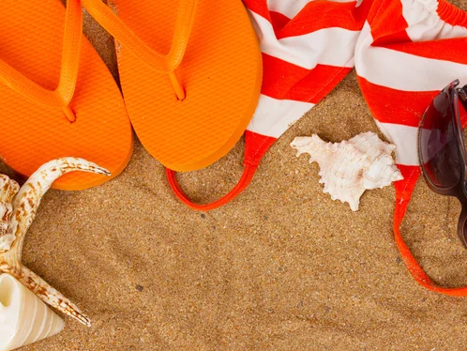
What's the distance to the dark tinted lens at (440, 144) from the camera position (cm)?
Approximately 42.9 centimeters.
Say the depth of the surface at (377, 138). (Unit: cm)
Approximately 44.6 centimeters.
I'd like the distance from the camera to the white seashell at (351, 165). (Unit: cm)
Approximately 43.6 centimeters.
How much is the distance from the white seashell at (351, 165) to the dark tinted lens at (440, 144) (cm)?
Approximately 6.2 centimeters.
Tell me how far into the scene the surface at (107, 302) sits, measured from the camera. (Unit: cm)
Approximately 45.1 centimeters.
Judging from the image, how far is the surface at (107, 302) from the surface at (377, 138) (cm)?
Approximately 22.5 centimeters.
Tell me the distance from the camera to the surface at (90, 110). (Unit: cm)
Approximately 45.3 centimeters.
